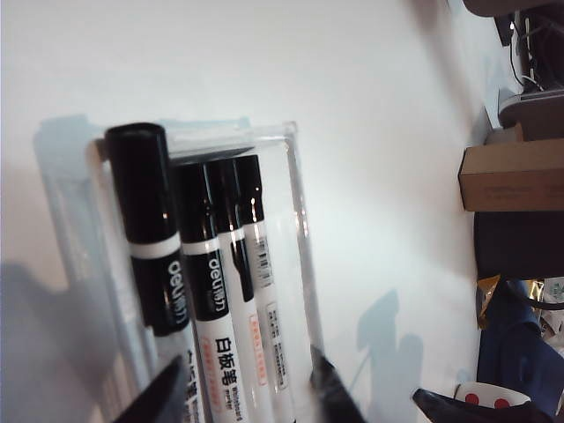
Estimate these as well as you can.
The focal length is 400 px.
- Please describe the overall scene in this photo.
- A clear container holding several black-and-white markers rests on a white surface. Along the right side there are a brown box, dark objects and a white item with red spots. Dark, blurred shapes, likely the gripper's fingers, are visible at the bottom edge.
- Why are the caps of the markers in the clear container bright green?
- They are not green; the caps are black.
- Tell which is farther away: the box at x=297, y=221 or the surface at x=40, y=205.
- the box at x=297, y=221
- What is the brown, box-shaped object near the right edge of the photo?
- It appears to be a cardboard box.
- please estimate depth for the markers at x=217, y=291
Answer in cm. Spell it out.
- sixteen centimetres
